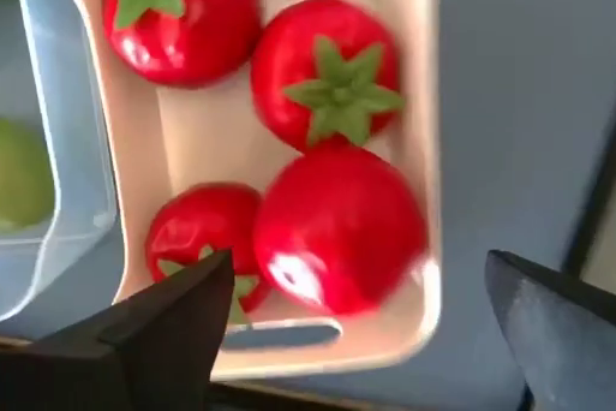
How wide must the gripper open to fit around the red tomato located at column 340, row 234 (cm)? 6.3
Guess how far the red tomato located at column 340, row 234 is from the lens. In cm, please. 14.0
